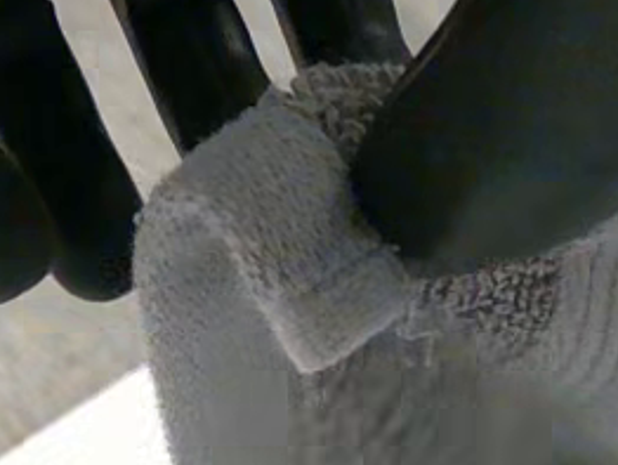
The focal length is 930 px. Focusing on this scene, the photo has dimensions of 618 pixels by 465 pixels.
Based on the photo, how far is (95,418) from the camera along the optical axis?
1.872 feet

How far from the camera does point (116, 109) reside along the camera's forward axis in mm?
602

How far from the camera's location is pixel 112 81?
1.965ft

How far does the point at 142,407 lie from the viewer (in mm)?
548
